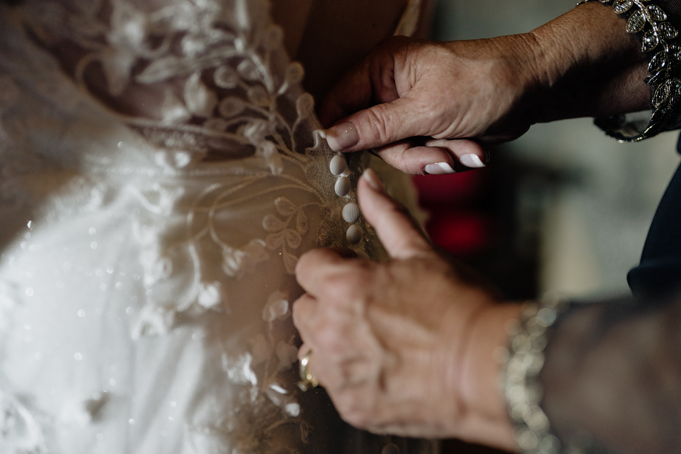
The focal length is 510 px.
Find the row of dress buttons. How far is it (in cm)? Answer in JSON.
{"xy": [343, 192], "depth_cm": 27.9}
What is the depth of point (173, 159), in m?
0.23
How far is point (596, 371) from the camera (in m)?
0.18
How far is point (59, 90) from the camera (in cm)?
20.6
